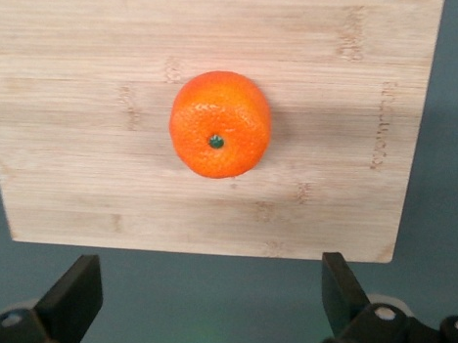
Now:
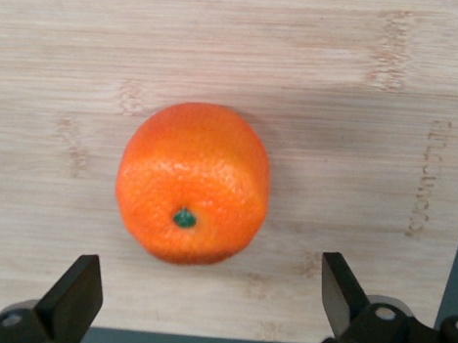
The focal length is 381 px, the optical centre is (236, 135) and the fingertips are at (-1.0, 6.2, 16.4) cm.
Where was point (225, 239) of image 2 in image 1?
[242, 155]
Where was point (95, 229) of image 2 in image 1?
[144, 169]
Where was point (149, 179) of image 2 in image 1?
[193, 115]
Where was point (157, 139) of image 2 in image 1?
[198, 90]
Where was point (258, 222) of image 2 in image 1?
[264, 145]
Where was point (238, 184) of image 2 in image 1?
[250, 117]
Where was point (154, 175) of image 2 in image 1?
[196, 112]
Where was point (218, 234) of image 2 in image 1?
[238, 151]
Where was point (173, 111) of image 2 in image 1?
[206, 75]
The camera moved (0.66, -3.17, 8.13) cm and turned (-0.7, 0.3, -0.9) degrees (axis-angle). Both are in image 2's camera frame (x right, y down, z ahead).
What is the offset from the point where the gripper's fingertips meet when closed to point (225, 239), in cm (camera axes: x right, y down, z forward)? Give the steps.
Same point in image 1: (242, 155)
Lens distortion: small
Without the rotation = (242, 155) rotated by (0.7, -0.3, 0.9) degrees = (240, 150)
Shift in y = 150 - 239 = -89 px
Pixels from centre = 150 - 135 = 15 px
Depth = (focal length × move down - pixels from centre × move ahead) / shift = (381 × (-3.17) - 15 × 8.13) / (-89) = (-1207.77 - 121.95) / (-89) = -1329.72 / (-89) = 14.9 cm
Right of the camera = (x - centre x) × depth / focal length = (225 - 236) × 14.9 / 381 = -0.4 cm
Down from the camera = (y - centre y) × depth / focal length = (239 - 135) × 14.9 / 381 = 4.1 cm
From the fingertips = (right, down, depth) - fingertips = (-0.4, 4.1, 14.9) - (-1.0, 6.2, 16.4) = (0.6, -2.1, -1.5) cm
Is that point where the fingertips would close? no
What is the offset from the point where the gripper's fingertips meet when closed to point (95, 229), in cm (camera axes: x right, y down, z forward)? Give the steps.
Same point in image 1: (144, 169)
Lens distortion: small
Without the rotation = (144, 169) rotated by (0.7, -0.3, 0.9) degrees = (141, 163)
Shift in y = 163 - 229 = -66 px
Pixels from centre = 163 - 135 = 28 px
Depth = (focal length × move down - pixels from centre × move ahead) / shift = (381 × (-3.17) - 28 × 8.13) / (-66) = (-1207.77 - 227.64) / (-66) = -1435.41 / (-66) = 21.7 cm
Right of the camera = (x - centre x) × depth / focal length = (95 - 236) × 21.7 / 381 = -8.0 cm
Down from the camera = (y - centre y) × depth / focal length = (229 - 135) × 21.7 / 381 = 5.4 cm
From the fingertips = (right, down, depth) - fingertips = (-8.0, 5.4, 21.7) - (-1.0, 6.2, 16.4) = (-7.0, -0.8, 5.3) cm
Is that point where the fingertips would close? no
